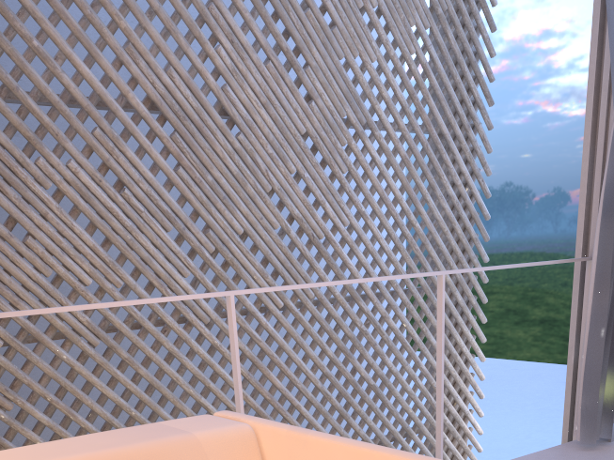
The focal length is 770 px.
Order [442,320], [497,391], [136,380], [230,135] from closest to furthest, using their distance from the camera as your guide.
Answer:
[442,320] < [136,380] < [230,135] < [497,391]

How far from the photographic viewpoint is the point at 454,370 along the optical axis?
15.0 ft

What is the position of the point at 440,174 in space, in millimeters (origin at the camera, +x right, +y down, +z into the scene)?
(693, -260, 4499)

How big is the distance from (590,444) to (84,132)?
2.04 meters

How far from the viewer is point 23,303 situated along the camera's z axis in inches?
112

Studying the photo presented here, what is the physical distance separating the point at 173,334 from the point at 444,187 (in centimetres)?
169

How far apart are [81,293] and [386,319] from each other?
1.73 metres

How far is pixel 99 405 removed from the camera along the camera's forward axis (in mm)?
3001

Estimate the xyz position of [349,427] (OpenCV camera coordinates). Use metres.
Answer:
(0.22, 0.96, 4.04)

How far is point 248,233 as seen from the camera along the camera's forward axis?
358cm

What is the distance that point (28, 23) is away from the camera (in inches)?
171

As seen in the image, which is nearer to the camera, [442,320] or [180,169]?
[442,320]

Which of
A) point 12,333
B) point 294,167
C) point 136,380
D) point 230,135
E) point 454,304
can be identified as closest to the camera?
point 136,380

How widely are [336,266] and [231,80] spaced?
90 cm

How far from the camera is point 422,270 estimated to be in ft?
14.7

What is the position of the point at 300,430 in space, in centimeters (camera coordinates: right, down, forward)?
(-1, 22, 93)

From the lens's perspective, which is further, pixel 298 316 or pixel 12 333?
pixel 12 333

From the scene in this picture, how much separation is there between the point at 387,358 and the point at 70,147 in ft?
6.24

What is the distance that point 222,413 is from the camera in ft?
3.50

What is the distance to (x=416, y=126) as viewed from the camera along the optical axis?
14.3ft

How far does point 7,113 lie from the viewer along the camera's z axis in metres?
2.90

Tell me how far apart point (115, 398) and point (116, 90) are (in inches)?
78.6

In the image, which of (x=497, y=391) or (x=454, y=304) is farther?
(x=497, y=391)
